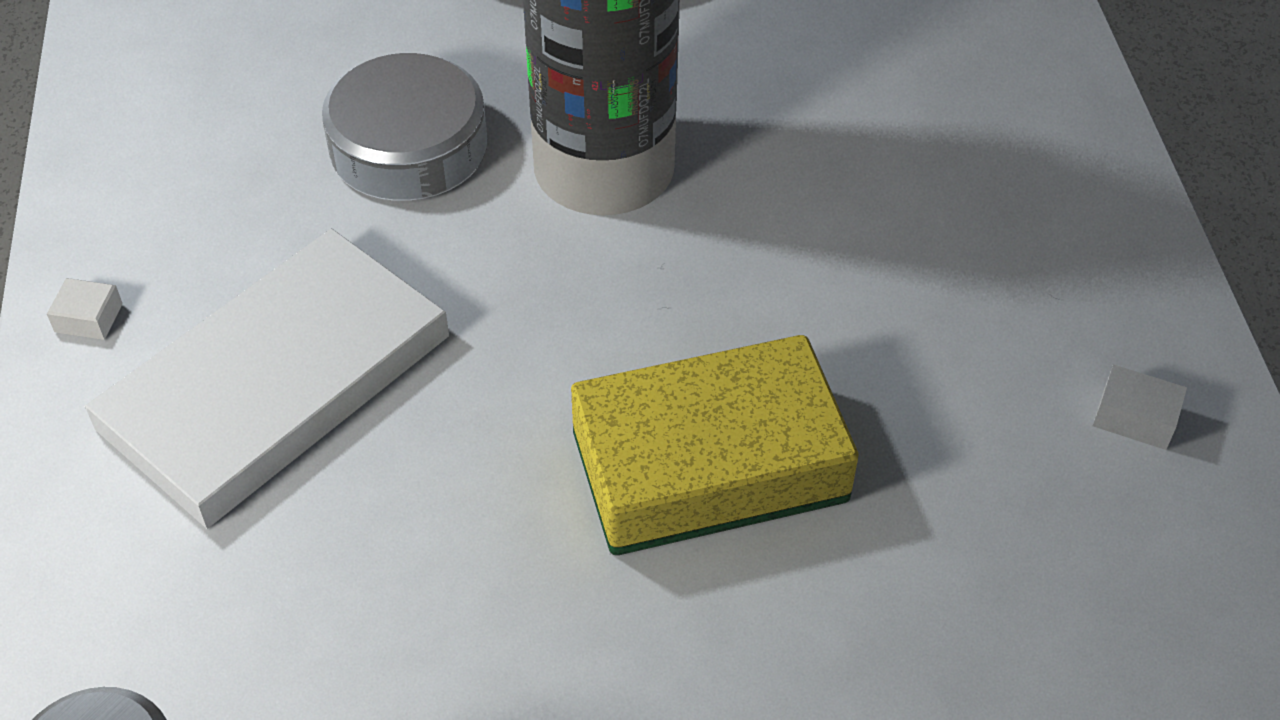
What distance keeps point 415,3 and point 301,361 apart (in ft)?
0.94

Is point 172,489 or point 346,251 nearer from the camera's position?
point 172,489

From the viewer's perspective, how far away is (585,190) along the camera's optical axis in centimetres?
84.4

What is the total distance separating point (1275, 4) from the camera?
195.5cm

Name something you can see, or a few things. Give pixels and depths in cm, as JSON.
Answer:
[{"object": "sponge", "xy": [712, 444], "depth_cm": 72.0}, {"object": "block", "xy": [84, 308], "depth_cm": 79.3}]

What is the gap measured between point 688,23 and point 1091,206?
0.26 metres

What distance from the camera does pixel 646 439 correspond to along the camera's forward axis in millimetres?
721

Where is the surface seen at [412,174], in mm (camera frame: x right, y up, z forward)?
(-117, 96, 842)

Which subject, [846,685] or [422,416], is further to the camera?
[422,416]

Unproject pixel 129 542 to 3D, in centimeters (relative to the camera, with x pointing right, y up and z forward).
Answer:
(-22.8, -8.2, 72.9)

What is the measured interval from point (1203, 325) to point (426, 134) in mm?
404

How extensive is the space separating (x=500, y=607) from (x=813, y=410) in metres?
0.16

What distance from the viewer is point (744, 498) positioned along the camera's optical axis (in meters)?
0.72

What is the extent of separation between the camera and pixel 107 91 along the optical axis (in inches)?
35.98

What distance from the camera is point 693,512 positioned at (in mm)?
714

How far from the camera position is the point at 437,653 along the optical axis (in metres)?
0.70

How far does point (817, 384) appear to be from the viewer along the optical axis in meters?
0.74

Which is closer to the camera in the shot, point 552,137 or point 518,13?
point 552,137
